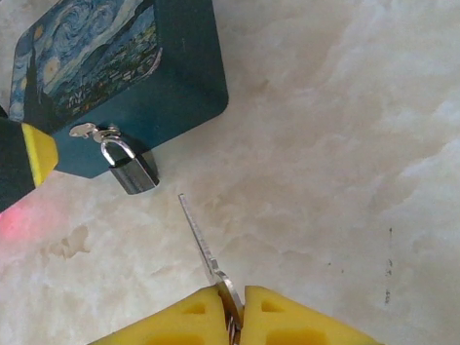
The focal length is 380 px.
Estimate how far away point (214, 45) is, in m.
0.29
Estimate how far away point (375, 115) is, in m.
0.22
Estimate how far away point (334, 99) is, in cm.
23.5
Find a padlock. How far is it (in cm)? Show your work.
Location: (133, 171)
Edges: (106, 137), (147, 190)
Size in pixels = sqrt((147 - 106)^2 + (190 - 137)^2) = 67 px
Real size ≈ 5.2 cm
Depth = focal length * real size / size in pixels = 380 * 5.2 / 67 = 29.5 cm
